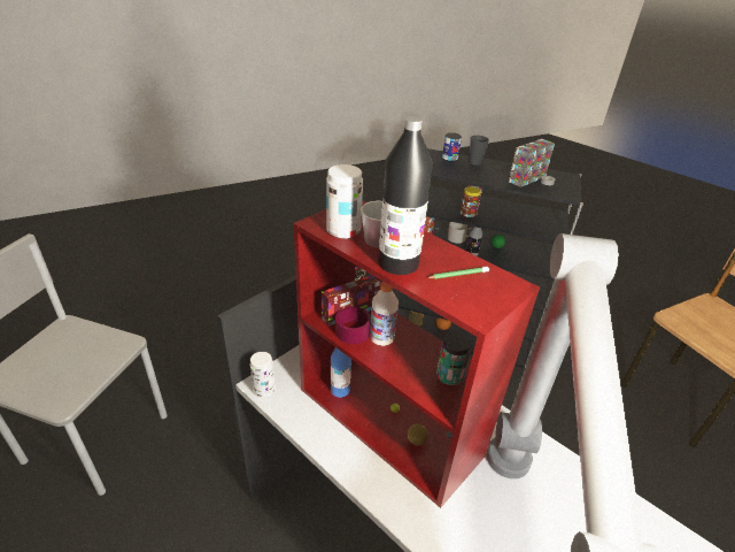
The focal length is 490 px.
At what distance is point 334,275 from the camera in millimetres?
1364

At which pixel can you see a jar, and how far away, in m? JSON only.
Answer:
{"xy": [343, 200], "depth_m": 1.067}

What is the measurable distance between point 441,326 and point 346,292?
1.51 metres

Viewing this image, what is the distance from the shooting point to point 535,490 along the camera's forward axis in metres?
1.29

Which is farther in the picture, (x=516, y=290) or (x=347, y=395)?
(x=347, y=395)

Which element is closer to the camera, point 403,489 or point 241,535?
point 403,489

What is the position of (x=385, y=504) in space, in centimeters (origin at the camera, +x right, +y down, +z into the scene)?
(4.5, 57.4, 124.5)

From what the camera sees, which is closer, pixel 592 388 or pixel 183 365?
pixel 592 388

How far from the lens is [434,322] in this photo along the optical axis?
2789 mm

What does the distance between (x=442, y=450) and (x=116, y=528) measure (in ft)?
4.23

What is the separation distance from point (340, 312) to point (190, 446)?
1.22 metres

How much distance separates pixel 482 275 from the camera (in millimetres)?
1041

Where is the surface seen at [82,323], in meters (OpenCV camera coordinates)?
(-1.155, 0.193, 2.001)

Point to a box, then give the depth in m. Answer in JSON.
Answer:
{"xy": [349, 297], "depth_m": 1.300}

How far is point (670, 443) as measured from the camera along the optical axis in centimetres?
222.7

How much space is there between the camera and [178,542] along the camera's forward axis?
1780 mm

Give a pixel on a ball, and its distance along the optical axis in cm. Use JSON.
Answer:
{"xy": [417, 434], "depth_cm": 133.9}

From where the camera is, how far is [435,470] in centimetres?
131.0

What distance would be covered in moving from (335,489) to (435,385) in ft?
3.40

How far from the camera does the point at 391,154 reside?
2.983 ft
